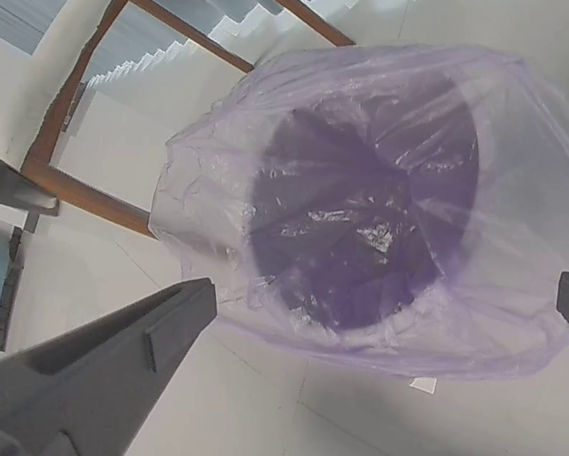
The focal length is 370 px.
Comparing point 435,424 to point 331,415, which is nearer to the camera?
point 435,424

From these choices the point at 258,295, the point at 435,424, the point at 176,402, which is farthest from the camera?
the point at 176,402

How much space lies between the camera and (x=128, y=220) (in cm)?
47.0

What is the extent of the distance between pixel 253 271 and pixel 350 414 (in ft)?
0.995

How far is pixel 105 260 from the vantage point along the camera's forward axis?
4.392 ft

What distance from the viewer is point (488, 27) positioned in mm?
435

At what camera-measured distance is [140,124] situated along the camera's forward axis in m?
1.471

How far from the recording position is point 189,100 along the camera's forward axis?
3.780 ft

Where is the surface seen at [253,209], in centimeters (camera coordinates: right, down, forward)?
(-2.8, -1.6, 34.4)

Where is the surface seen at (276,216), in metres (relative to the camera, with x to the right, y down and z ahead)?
(-0.007, -0.010, 0.338)

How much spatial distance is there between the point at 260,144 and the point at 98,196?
22.7cm

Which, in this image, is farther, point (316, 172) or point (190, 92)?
point (190, 92)

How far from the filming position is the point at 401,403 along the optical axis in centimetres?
45.0

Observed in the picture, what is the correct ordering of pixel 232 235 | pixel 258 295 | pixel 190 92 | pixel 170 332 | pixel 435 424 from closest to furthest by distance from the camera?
pixel 170 332 → pixel 258 295 → pixel 232 235 → pixel 435 424 → pixel 190 92

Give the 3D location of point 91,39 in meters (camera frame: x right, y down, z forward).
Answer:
(-0.243, -0.201, 0.400)

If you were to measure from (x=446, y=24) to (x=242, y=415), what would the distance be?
2.433 ft

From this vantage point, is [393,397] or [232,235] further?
[393,397]

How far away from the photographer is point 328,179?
339 mm

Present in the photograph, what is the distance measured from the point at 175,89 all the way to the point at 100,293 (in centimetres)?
73.9

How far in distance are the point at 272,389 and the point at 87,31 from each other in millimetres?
558

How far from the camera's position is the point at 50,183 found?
415 millimetres

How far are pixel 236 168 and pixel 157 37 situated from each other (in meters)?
1.374

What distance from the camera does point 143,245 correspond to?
111.9cm
